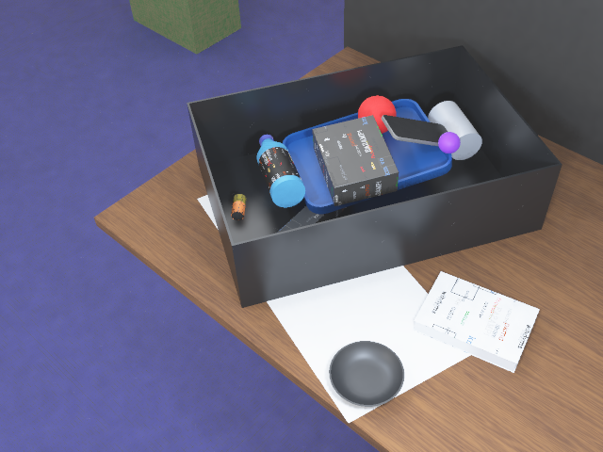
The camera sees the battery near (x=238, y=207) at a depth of 1.40 m.
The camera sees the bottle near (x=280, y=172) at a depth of 1.33 m.
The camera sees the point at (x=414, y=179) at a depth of 1.36 m.
